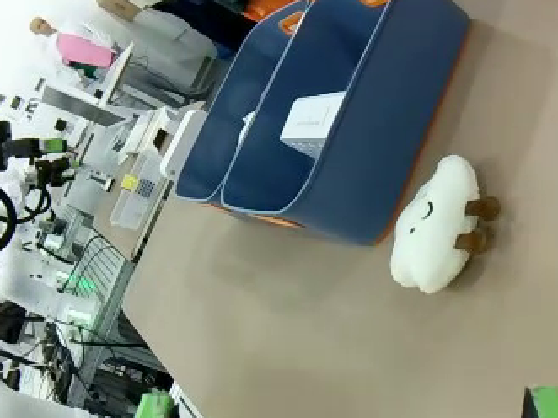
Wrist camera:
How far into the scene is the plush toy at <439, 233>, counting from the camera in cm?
41.7 cm

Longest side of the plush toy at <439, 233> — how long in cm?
8.9 cm

